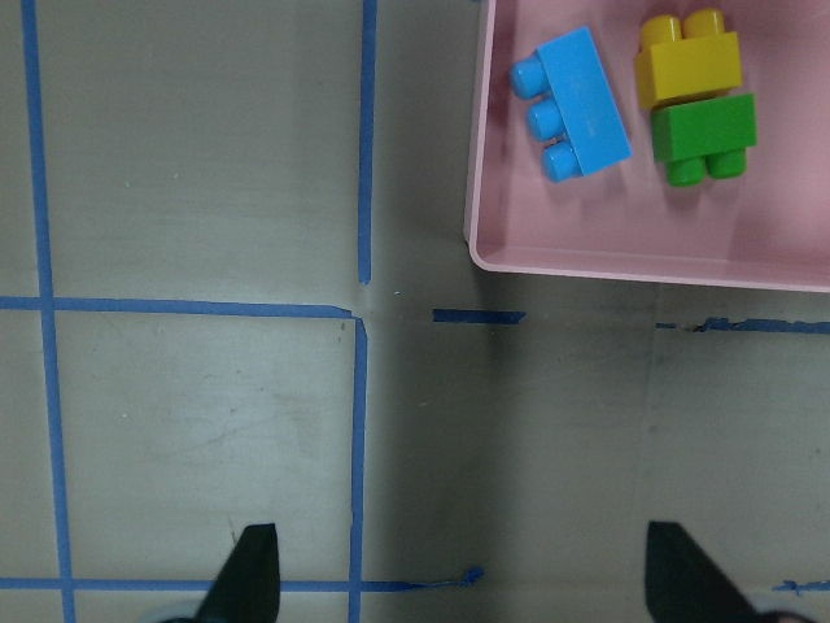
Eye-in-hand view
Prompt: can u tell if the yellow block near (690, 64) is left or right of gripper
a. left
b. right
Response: b

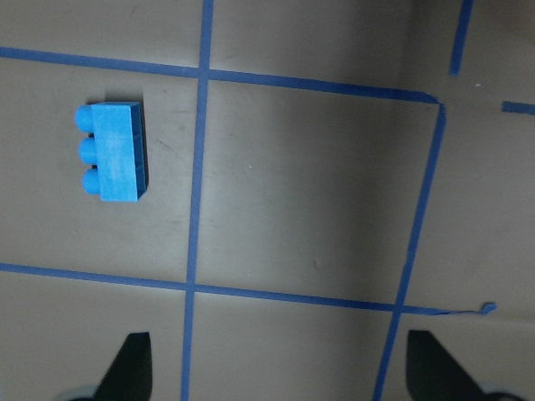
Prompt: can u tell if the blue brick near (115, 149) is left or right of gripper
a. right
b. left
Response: b

